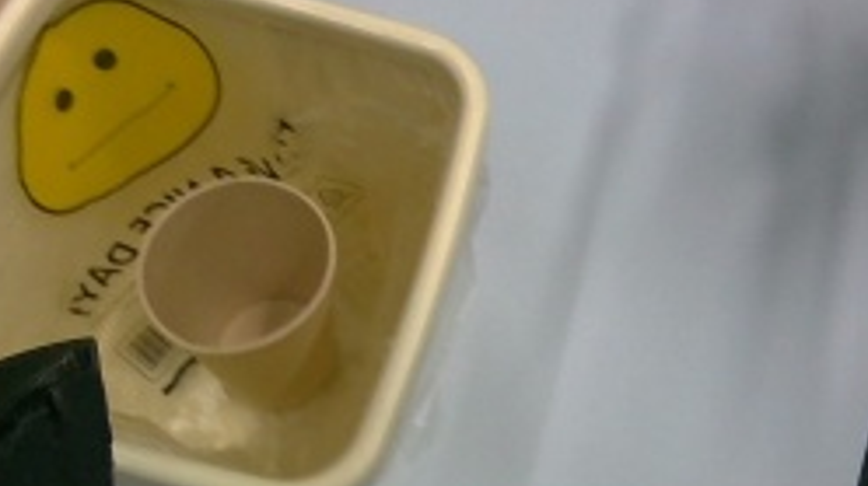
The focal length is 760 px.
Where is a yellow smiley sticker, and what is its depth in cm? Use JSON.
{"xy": [110, 92], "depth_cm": 28.0}
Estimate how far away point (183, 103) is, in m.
0.287
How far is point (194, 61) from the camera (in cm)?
27.0
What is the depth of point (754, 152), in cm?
39.9
